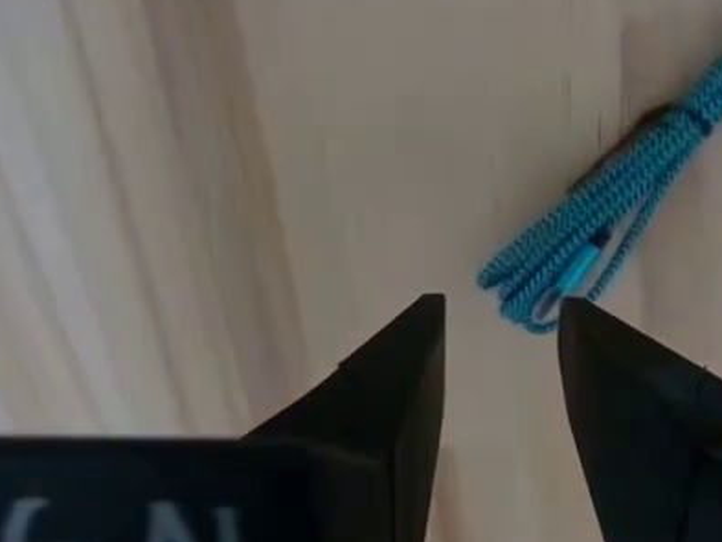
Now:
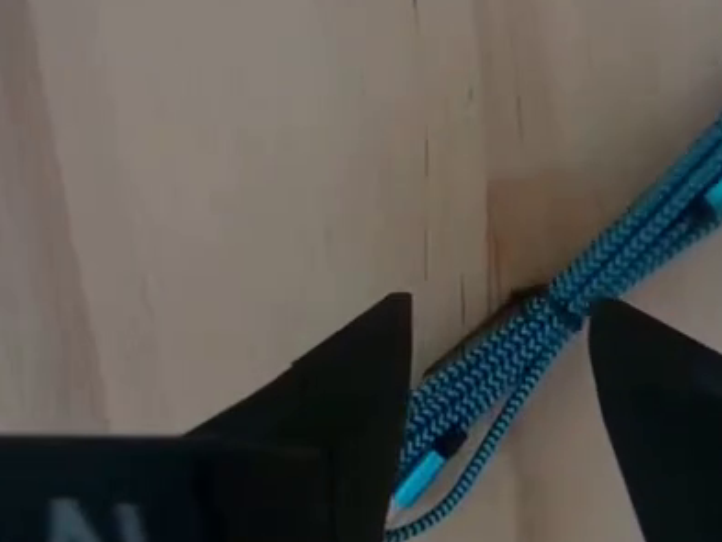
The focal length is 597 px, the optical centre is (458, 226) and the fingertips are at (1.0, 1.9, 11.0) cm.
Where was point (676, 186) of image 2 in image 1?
out of view
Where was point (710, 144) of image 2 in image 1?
out of view
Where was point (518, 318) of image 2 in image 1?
[656, 130]
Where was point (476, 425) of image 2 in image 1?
[620, 223]
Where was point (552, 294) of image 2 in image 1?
[686, 106]
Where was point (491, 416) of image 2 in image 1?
[632, 216]
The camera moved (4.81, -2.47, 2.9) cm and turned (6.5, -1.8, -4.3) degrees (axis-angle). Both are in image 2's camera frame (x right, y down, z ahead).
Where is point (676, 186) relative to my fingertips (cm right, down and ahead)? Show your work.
In image 1: out of view, so can't triangulate
Estimated depth ~ 12.9 cm
Right of the camera = (x - centre x) * depth / focal length = (676 - 458) * 12.9 / 597 = 4.7 cm
Down from the camera = (y - centre y) * depth / focal length = (186 - 226) * 12.9 / 597 = -0.9 cm
Offset = (right, down, depth) - fingertips = (4.7, -0.9, 12.9) - (1.0, 1.9, 11.0) = (3.7, -2.8, 1.9) cm
If I closed now, would that point be between the fingertips? no
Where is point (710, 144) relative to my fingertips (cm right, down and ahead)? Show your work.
In image 1: out of view, so can't triangulate
Estimated depth ~ 12.8 cm
Right of the camera = (x - centre x) * depth / focal length = (710 - 458) * 12.8 / 597 = 5.4 cm
Down from the camera = (y - centre y) * depth / focal length = (144 - 226) * 12.8 / 597 = -1.8 cm
Offset = (right, down, depth) - fingertips = (5.4, -1.8, 12.8) - (1.0, 1.9, 11.0) = (4.4, -3.7, 1.8) cm
If I closed now, would that point be between the fingertips? no
